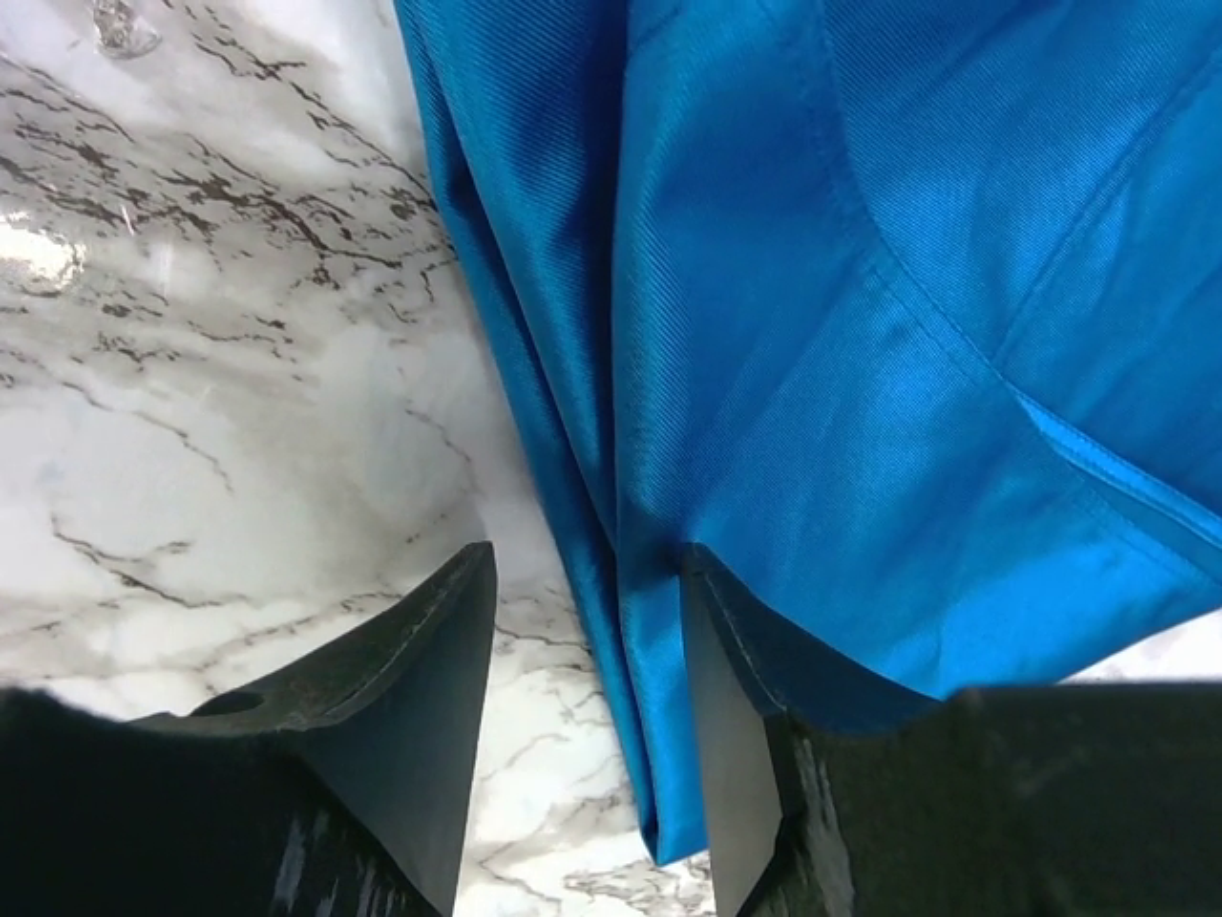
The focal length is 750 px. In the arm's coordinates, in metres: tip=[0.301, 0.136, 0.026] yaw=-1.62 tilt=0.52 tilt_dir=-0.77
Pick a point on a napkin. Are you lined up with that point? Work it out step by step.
Napkin: pixel (821, 287)
Spot straight below the gripper: (575, 544)
Gap right in the picture ≈ 0.054 m
Gap up in the picture ≈ 0.048 m
Picture right, in the arm's axes = (cos(yaw), sin(yaw)) = (cos(-1.62), sin(-1.62)) = (-0.049, -0.999)
Picture up, in the arm's axes = (-sin(yaw), cos(yaw)) = (0.999, -0.049)
Move = gap right * picture right + gap up * picture up = 0.054 * (-0.049, -0.999) + 0.048 * (0.999, -0.049) = (0.045, -0.056) m
New position = tip + move = (0.301, 0.136) + (0.045, -0.056) = (0.346, 0.080) m
Distance to move = sqrt(0.045^2 + (-0.056)^2) = 0.072 m
Lined up (within 0.02 m)? 0.072 >= 0.02, so no
